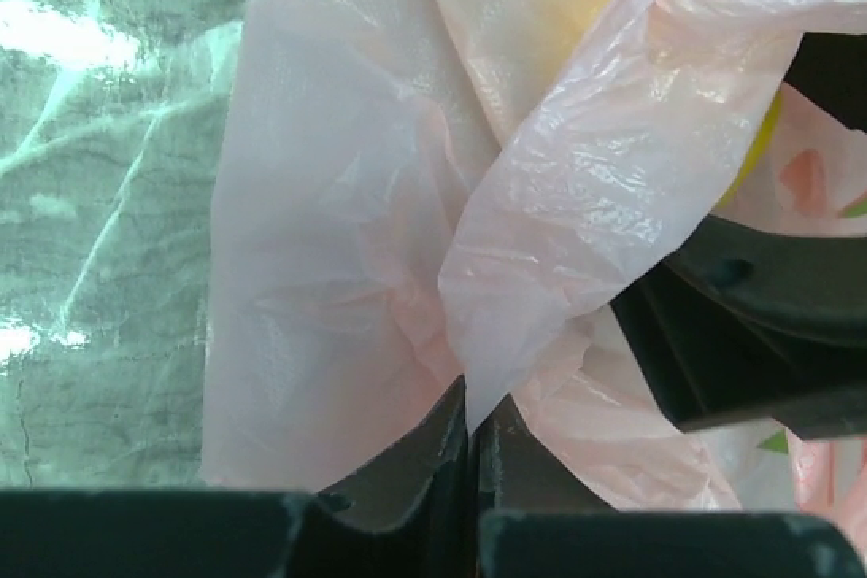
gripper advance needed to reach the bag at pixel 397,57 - 9 centimetres
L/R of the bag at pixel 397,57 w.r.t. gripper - left
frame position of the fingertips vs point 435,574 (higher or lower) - higher
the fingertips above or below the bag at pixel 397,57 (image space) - below
